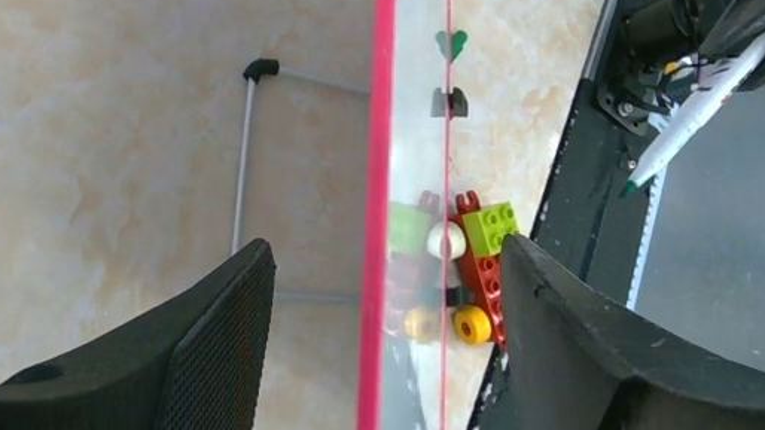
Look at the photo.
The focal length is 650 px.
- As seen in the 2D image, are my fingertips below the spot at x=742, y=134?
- yes
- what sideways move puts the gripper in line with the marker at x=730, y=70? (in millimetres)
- right by 116 millimetres
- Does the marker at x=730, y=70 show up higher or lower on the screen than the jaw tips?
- higher
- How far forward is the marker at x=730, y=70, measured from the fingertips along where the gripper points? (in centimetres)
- 8.3 centimetres
